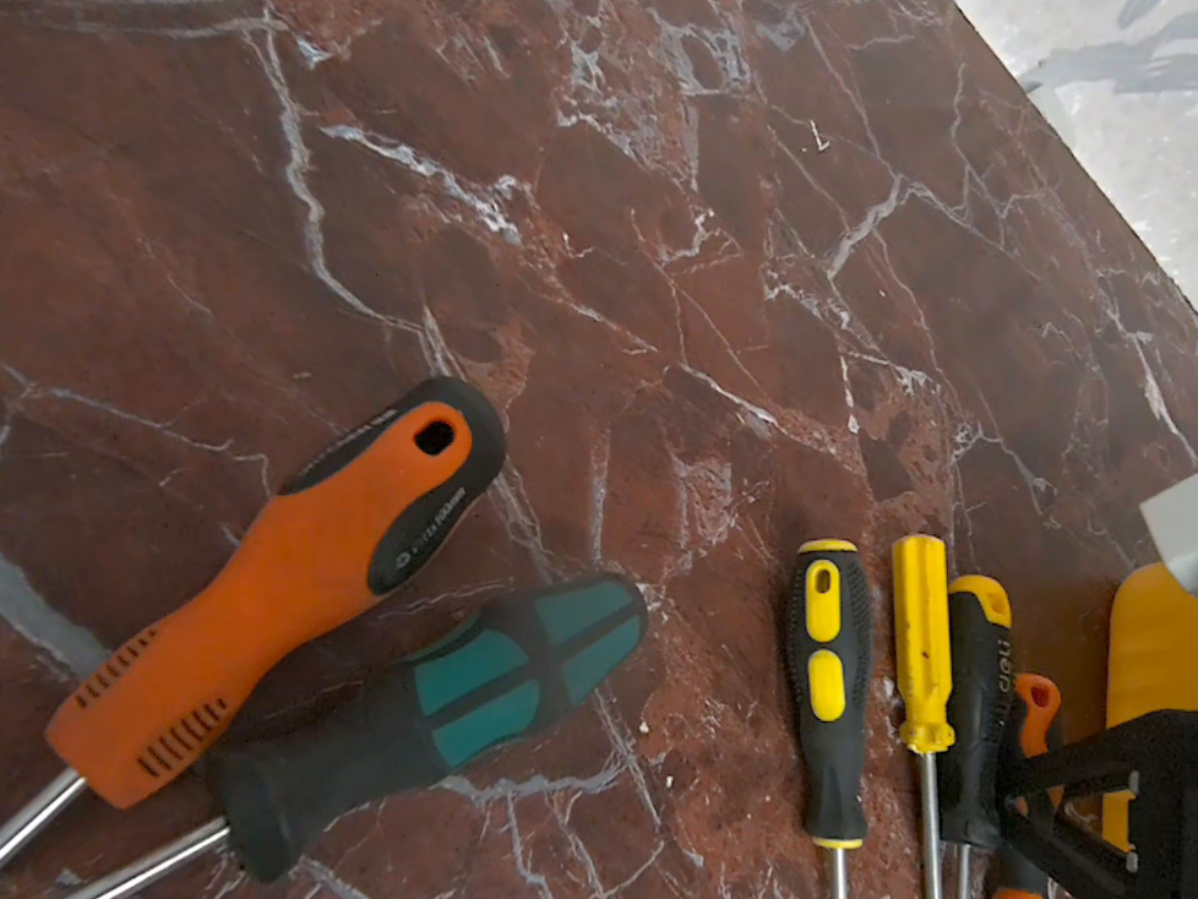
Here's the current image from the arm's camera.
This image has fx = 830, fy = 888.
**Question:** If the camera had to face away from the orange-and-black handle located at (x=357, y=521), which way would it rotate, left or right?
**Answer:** right

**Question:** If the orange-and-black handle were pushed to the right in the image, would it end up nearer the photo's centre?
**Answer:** yes

